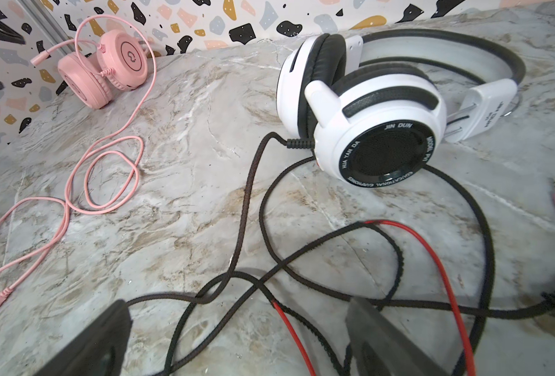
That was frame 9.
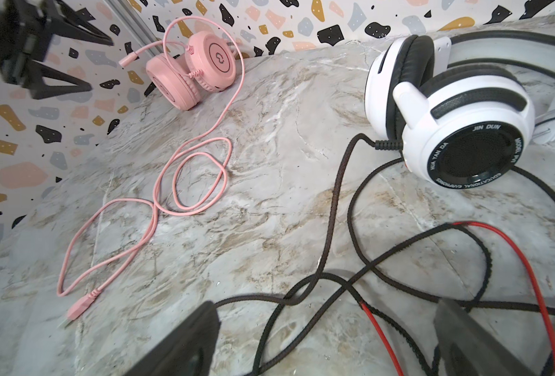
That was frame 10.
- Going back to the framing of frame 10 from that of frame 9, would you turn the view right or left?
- left
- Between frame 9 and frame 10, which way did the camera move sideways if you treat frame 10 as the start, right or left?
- right
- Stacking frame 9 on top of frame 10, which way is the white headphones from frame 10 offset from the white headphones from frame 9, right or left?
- right
